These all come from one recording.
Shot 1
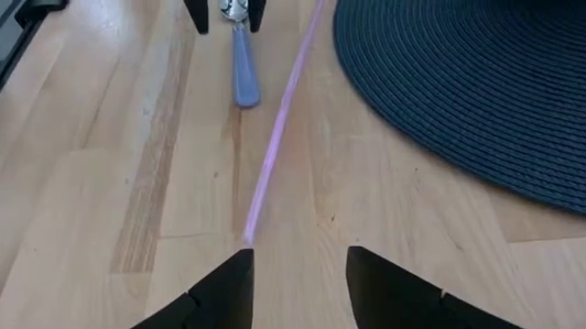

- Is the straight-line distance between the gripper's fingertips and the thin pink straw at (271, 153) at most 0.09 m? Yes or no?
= No
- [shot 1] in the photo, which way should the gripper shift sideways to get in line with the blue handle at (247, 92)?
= left
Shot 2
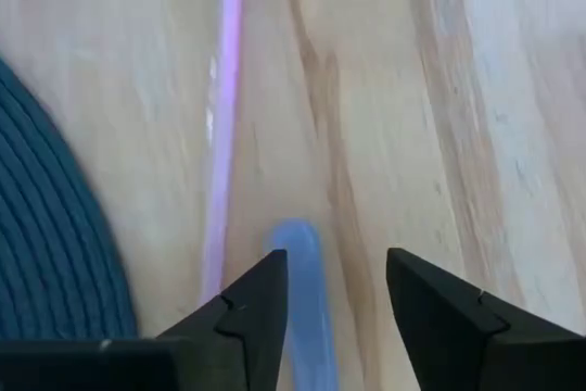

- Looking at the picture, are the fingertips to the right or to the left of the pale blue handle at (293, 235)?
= right
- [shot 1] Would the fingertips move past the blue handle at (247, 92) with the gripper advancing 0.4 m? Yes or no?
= Yes
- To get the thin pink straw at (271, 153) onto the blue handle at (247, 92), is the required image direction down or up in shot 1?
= up
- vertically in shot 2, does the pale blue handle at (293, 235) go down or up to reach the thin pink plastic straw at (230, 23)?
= up
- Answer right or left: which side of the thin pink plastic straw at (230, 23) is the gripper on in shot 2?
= right
